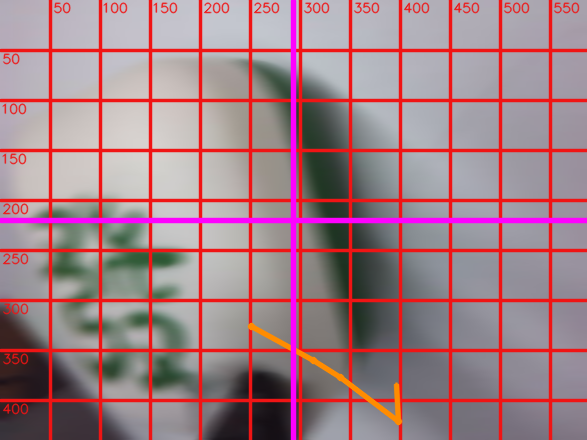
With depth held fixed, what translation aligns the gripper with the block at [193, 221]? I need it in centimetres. 1.5 centimeters to the left, then 3.3 centimeters up
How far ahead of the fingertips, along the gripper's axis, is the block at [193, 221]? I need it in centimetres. 1.7 centimeters
